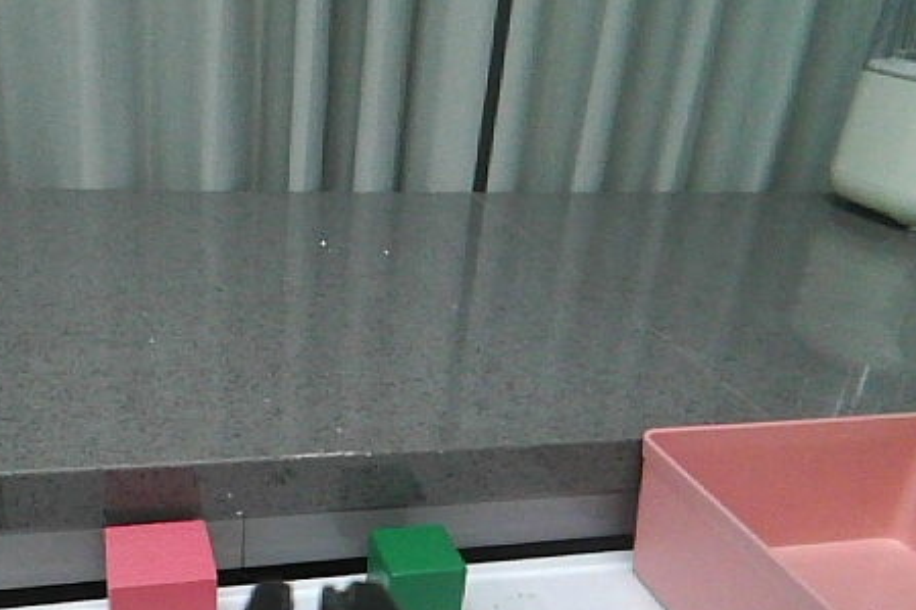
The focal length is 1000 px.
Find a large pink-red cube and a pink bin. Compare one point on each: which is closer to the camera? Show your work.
Large pink-red cube: pixel (162, 562), depth ≈ 56.3 cm
Pink bin: pixel (810, 547), depth ≈ 71.8 cm
Depths: 56.3 < 71.8
Answer: large pink-red cube
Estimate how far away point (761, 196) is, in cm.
131.3
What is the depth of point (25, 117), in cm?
110.9
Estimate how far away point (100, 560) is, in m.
0.62
